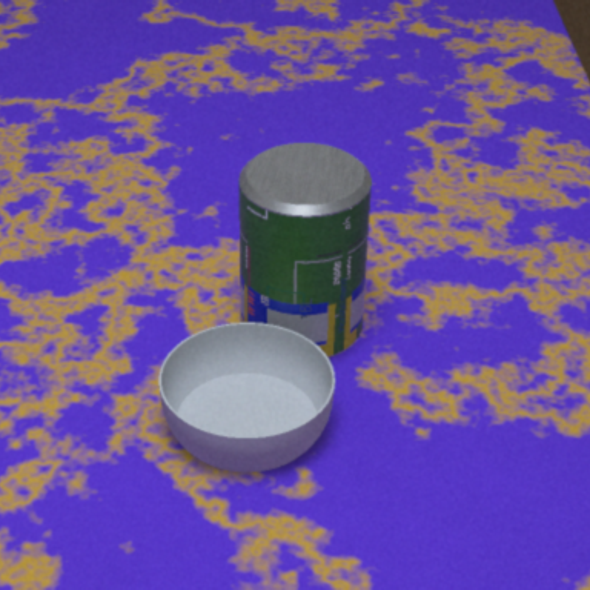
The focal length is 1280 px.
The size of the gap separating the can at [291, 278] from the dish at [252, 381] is 0.3 in.
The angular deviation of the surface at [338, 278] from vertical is 0 degrees.
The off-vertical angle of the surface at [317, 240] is 0 degrees.
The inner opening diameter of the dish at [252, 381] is 3.7 in.
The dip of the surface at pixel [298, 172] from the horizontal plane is 0 degrees.
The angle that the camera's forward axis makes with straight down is 53 degrees.
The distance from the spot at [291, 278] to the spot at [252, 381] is 2.6 in.
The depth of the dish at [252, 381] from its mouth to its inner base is 1.2 in.
